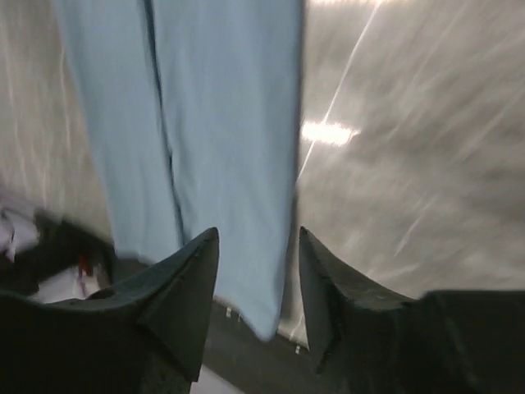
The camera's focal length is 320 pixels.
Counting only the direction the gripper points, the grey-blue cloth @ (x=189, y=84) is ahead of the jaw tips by 13.9 cm.
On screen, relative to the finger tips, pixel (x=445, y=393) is lower.
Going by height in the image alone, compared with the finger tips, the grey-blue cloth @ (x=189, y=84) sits higher.
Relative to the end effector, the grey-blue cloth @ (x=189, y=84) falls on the left.
